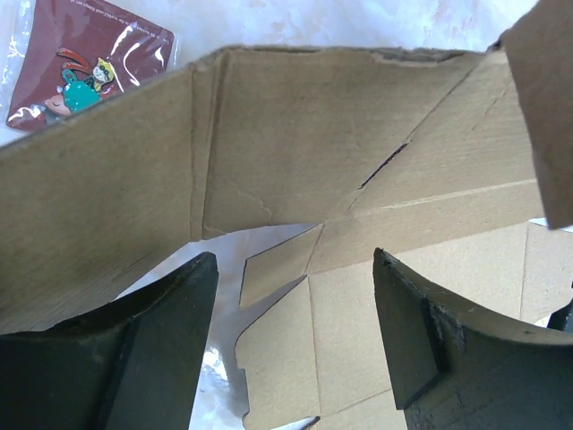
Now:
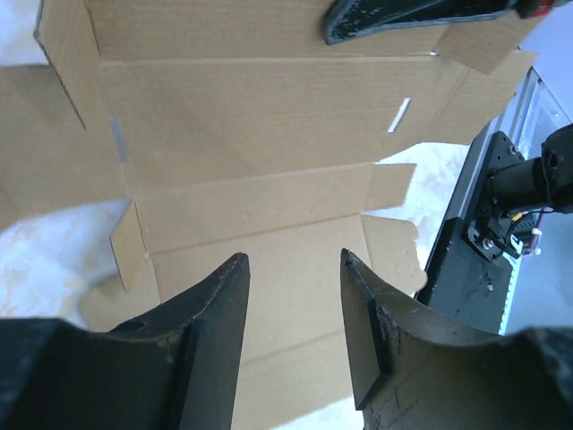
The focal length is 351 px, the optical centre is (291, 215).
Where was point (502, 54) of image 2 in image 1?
out of view
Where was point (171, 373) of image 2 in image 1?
on the gripper
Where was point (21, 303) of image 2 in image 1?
hidden
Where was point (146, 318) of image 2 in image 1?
on the gripper
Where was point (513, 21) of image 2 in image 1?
out of view
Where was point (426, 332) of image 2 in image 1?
on the gripper
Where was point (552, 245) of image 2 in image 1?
out of view
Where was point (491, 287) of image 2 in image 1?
out of view
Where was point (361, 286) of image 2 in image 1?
on the gripper
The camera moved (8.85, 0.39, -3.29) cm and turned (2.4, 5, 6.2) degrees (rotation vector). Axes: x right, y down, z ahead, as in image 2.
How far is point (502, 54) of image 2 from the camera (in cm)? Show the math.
Same point in image 1: out of view, so can't triangulate
Depth ≈ 18.2 cm
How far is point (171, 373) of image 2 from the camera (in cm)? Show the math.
Same point in image 1: it moves with the camera, so can't triangulate
Depth ≈ 6.0 cm
